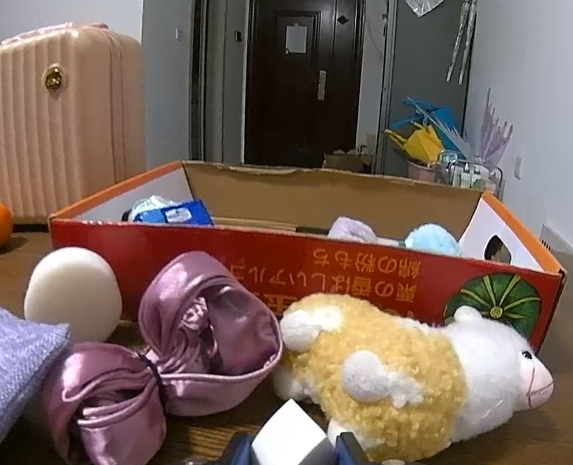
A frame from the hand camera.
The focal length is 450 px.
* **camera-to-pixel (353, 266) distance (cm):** 24.2
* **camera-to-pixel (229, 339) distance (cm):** 19.5
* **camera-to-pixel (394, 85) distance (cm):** 277.4
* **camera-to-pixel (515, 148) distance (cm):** 169.0
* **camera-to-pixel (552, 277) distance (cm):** 22.1
